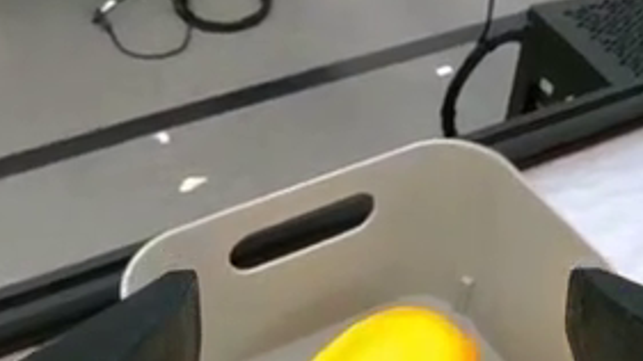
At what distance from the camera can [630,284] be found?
9.9 cm

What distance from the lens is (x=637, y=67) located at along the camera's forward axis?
0.94 meters

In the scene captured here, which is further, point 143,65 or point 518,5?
point 518,5

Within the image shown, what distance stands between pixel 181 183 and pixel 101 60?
54.7cm

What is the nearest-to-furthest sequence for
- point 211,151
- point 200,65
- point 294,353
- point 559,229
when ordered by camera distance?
point 559,229 → point 294,353 → point 211,151 → point 200,65

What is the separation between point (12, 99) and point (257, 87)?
0.61 meters

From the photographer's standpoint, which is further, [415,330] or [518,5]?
[518,5]

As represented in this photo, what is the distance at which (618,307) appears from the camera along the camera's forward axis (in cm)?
9.2

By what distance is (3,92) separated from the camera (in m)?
1.86

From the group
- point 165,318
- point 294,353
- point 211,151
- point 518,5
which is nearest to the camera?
point 165,318

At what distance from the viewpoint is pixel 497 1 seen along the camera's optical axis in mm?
2169

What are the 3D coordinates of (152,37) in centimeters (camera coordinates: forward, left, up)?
(202.9, 46.4, 39.1)

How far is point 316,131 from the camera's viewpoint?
1.74 m

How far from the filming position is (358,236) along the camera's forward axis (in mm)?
283

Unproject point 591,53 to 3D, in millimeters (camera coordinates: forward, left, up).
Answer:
(959, -347, 163)

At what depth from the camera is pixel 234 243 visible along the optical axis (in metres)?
0.26

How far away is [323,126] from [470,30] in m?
0.58

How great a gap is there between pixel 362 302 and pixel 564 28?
2.647 ft

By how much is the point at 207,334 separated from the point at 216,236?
4.6 cm

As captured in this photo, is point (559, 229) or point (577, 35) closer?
point (559, 229)

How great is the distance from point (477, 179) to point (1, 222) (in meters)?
1.46

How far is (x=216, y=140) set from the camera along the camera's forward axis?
1724 mm

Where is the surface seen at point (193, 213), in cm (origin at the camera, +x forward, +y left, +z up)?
(155.0, 26.8, -6.9)
